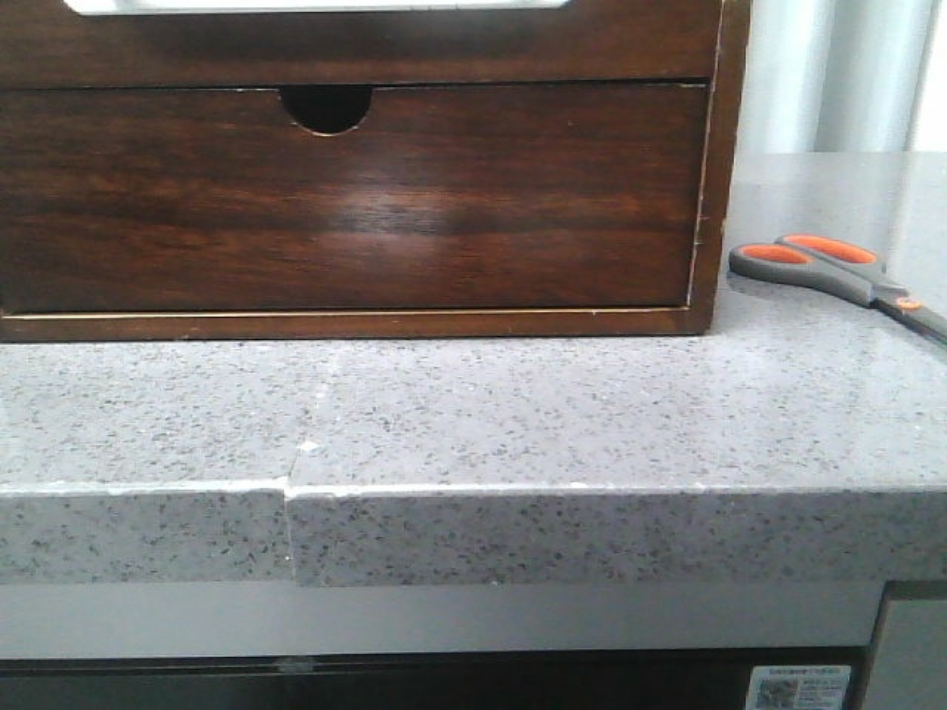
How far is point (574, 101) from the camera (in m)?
0.309
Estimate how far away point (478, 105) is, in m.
0.309
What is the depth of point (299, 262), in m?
0.334
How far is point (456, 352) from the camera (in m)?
0.349
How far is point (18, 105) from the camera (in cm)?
31.0
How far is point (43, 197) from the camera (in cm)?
32.3
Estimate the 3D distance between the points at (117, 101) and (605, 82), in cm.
20.6
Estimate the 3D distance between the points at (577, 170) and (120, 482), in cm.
21.8
